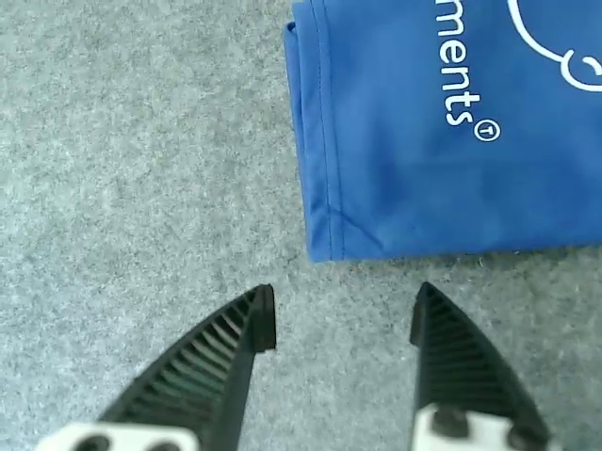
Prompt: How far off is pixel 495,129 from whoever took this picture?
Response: around 0.212 m

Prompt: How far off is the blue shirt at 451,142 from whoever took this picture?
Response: around 0.213 m

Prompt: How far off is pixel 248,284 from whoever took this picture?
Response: around 0.248 m

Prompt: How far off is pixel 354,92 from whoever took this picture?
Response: around 0.219 m

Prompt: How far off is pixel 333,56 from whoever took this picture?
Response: around 0.221 m

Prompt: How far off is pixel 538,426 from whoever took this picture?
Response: around 0.076 m

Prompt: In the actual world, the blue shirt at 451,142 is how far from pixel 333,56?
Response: around 0.074 m

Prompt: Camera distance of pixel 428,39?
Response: around 0.216 m

